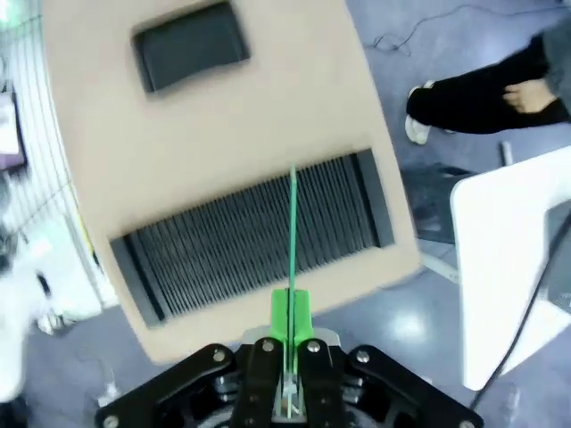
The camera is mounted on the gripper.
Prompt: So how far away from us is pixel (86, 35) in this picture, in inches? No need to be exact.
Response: 18 inches

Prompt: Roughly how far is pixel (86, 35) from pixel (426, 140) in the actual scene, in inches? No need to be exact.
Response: 58 inches

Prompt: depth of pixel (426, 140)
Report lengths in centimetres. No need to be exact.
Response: 145 centimetres

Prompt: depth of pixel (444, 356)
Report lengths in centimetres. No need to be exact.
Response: 175 centimetres

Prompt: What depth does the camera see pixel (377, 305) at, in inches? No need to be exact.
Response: 64 inches

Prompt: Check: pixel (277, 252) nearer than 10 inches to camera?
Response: no

